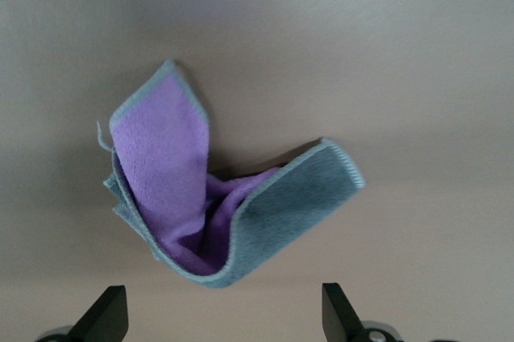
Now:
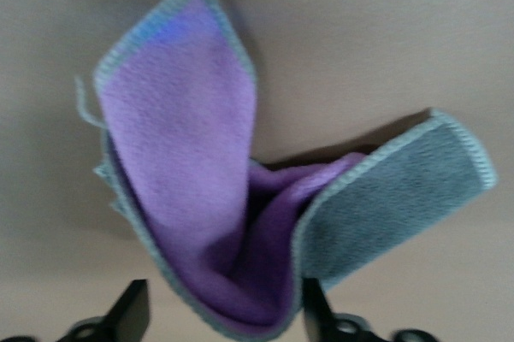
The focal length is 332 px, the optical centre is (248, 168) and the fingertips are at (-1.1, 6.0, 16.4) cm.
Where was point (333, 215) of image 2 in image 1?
[261, 207]
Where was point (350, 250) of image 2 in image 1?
[276, 233]
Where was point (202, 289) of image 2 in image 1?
[174, 256]
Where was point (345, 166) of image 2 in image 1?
[267, 175]
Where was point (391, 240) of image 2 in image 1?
[302, 225]
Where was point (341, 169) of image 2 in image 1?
[265, 177]
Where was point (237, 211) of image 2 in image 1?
[197, 205]
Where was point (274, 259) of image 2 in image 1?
[222, 238]
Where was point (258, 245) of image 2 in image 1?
[214, 231]
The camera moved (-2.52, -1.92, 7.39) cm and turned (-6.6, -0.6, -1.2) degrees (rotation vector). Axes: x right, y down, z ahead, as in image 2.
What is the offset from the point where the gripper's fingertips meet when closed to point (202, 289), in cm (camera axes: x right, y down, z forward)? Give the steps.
In image 1: (174, 256)
Lens distortion: small
Corrected for the turn = (174, 256) rotated by (6.6, 0.6, 1.2) degrees = (178, 214)
Shift in y = 214 - 289 = -75 px
Pixels from centre = 214 - 168 = 46 px
Depth = (focal length * move down - pixels from centre * move ahead) / shift = (332 * (-1.92) - 46 * 7.39) / (-75) = (-637.44 - 339.94) / (-75) = -977.38 / (-75) = 13.0 cm
Right of the camera = (x - centre x) * depth / focal length = (202 - 248) * 13.0 / 332 = -1.8 cm
Down from the camera = (y - centre y) * depth / focal length = (289 - 168) * 13.0 / 332 = 4.7 cm
From the fingertips = (right, down, depth) - fingertips = (-1.8, 4.7, 13.0) - (-1.1, 6.0, 16.4) = (-0.7, -1.3, -3.4) cm
Is that point where the fingertips would close? maybe
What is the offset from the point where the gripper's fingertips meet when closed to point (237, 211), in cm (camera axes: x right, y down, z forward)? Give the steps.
In image 1: (197, 205)
Lens distortion: small
Corrected for the turn = (197, 205) rotated by (6.6, 0.6, 1.2) degrees = (200, 166)
Shift in y = 166 - 211 = -45 px
Pixels from centre = 166 - 168 = -2 px
Depth = (focal length * move down - pixels from centre * move ahead) / shift = (332 * (-1.92) - (-2) * 7.39) / (-45) = (-637.44 - (-14.78)) / (-45) = -622.66 / (-45) = 13.8 cm
Right of the camera = (x - centre x) * depth / focal length = (237 - 248) * 13.8 / 332 = -0.5 cm
Down from the camera = (y - centre y) * depth / focal length = (211 - 168) * 13.8 / 332 = 1.8 cm
From the fingertips = (right, down, depth) - fingertips = (-0.5, 1.8, 13.8) - (-1.1, 6.0, 16.4) = (0.6, -4.2, -2.6) cm
Is that point where the fingertips would close? no
